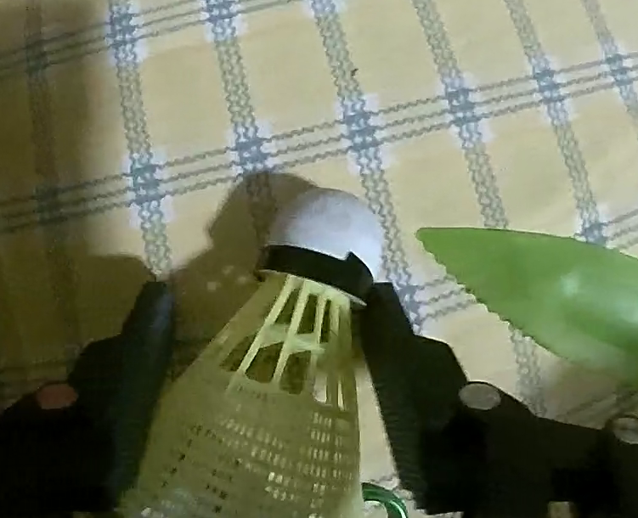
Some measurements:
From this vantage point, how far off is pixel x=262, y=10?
~13.6 cm
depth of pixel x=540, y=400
~13.2 cm
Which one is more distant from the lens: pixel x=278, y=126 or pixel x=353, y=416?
Pixel x=278, y=126
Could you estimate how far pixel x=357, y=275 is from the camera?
~11.1 cm
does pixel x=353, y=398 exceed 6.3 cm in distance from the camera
Yes
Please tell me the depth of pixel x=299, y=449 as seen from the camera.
~9.1 cm
